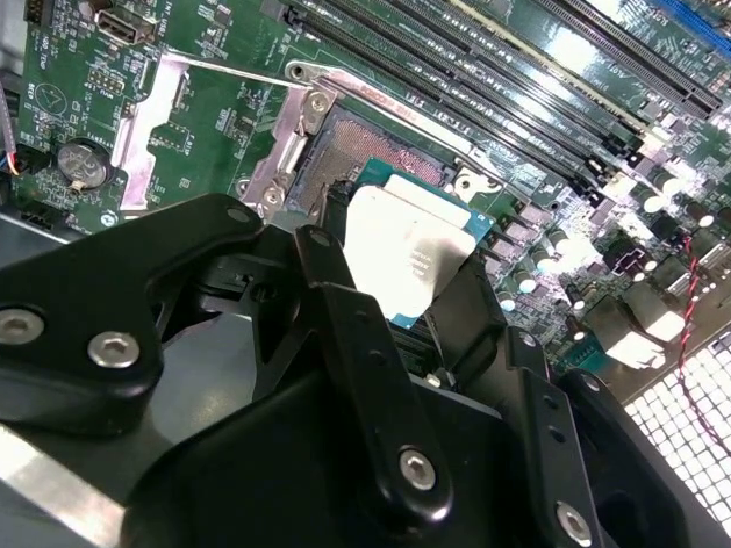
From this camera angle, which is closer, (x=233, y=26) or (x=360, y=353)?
(x=360, y=353)

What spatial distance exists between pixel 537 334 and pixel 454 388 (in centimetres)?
14.4

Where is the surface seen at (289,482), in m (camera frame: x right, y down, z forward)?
(-0.010, 0.028, 0.060)

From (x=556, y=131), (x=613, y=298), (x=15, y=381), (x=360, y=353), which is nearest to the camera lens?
(x=15, y=381)

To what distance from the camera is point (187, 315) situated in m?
0.100

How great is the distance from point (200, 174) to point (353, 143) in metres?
0.070

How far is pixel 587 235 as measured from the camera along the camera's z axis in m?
0.216

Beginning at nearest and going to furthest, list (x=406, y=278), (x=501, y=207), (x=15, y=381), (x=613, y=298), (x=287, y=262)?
1. (x=15, y=381)
2. (x=287, y=262)
3. (x=406, y=278)
4. (x=501, y=207)
5. (x=613, y=298)

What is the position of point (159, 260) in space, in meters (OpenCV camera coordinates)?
(-0.037, -0.002, 0.082)

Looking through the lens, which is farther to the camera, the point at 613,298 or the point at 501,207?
the point at 613,298

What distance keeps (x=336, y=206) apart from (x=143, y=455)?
9.1 centimetres

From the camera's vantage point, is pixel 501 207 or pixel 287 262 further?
pixel 501 207

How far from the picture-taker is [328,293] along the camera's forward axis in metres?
0.090

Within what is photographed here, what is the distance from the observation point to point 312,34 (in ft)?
0.550

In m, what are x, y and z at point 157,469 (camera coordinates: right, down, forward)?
(-0.026, 0.025, 0.058)

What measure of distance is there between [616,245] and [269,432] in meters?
0.204

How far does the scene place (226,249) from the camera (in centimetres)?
9.9

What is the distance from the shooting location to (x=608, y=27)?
16.1cm

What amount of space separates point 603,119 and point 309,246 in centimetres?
14.3

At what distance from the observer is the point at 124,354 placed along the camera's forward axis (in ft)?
0.206

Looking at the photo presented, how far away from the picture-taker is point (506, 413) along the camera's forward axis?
0.308 ft

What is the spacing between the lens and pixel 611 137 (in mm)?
185

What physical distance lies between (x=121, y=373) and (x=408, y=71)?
0.153 metres
